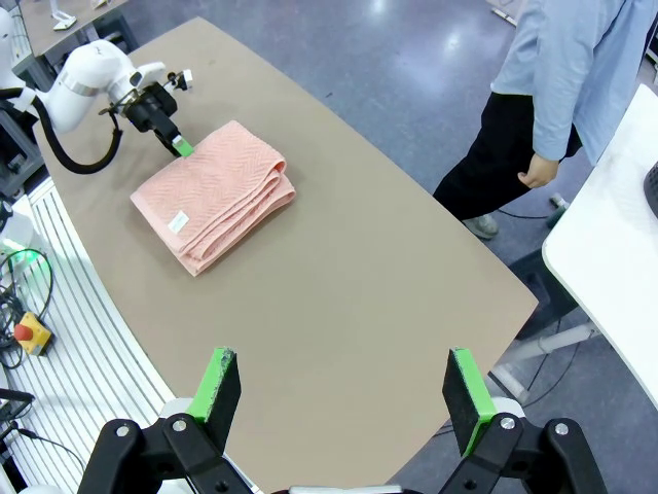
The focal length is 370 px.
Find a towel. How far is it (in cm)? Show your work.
Position in the image: (211, 196)
Opposite edges: (160, 237), (273, 149)
Span in the image = √((273 - 160)² + (237 - 149)²) = 143 px
True span ≈ 25.5 cm
Distance = focal length × true span / span in the image = 370 × 25.5 / 143 = 66.0 cm
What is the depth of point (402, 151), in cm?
184.4
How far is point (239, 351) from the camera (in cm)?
59.2
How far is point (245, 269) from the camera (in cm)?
64.4
